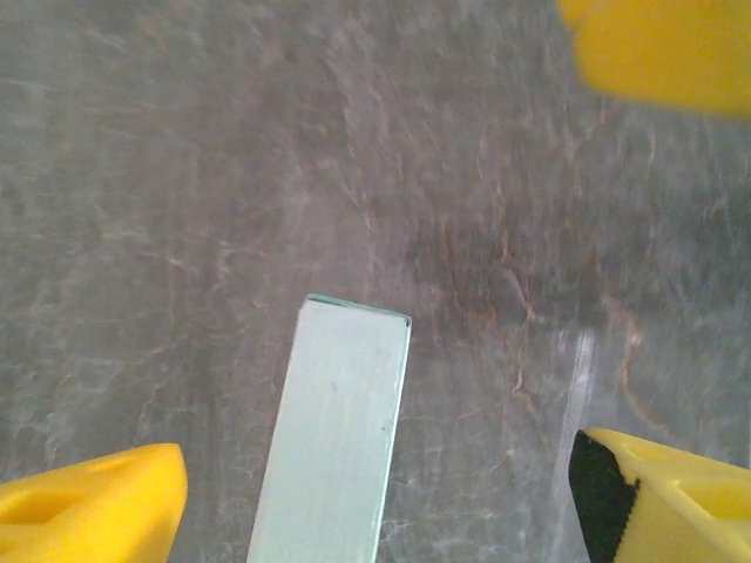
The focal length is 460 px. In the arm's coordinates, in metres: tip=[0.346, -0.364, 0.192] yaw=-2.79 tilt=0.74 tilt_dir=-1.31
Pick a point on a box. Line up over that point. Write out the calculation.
Box: pixel (335, 434)
Going straight down, the gripper lands at: (362, 438)
Offset right in the picture ≈ -0.009 m
Offset up in the picture ≈ 0.001 m
Picture right, in the arm's axes = (cos(yaw), sin(yaw)) = (cos(-2.79), sin(-2.79)) = (-0.939, -0.344)
Picture up, in the arm's axes = (-sin(yaw), cos(yaw)) = (0.344, -0.939)
Move = offset right · picture right + offset up · picture up = -0.009 · (-0.939, -0.344) + 0.001 · (0.344, -0.939) = (0.009, 0.002) m
Goal = tip + move = (0.346, -0.364) + (0.009, 0.002) = (0.355, -0.362) m
Length of the move = √(0.009² + 0.002²) = 0.009 m
Lined up before the move (within 0.02 m)? 0.009 < 0.02, so yes
